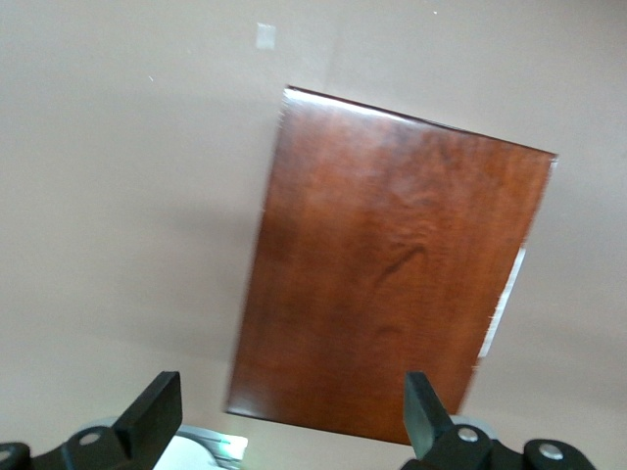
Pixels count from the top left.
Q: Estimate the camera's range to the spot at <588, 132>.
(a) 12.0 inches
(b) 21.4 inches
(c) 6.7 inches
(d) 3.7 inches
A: (b)
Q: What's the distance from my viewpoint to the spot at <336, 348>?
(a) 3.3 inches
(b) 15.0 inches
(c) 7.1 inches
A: (b)
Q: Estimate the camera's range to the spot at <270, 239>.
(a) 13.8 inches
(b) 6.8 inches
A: (a)
